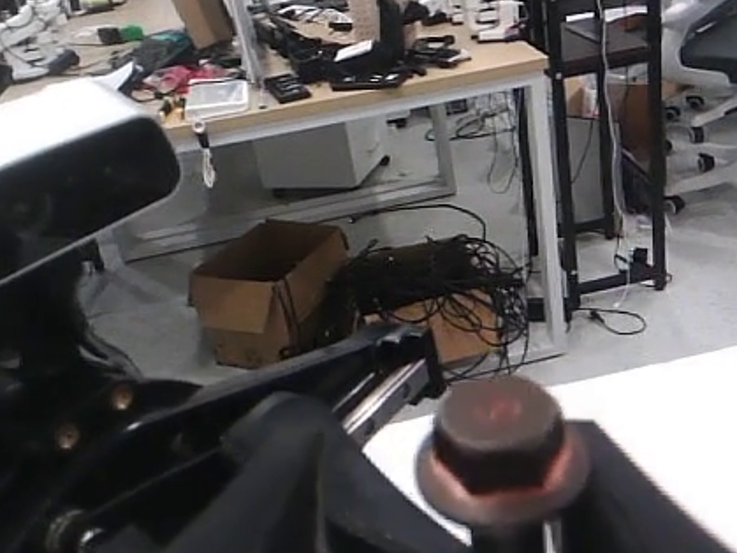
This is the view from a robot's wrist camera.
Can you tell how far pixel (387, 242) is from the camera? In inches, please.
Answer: 108.1 inches
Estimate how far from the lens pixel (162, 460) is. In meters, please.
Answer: 0.186 meters
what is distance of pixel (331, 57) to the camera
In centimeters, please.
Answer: 184.6 centimeters
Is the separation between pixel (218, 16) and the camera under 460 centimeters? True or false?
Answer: true
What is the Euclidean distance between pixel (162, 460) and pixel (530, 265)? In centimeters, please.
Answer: 227.1 centimeters
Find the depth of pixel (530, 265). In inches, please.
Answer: 94.5 inches
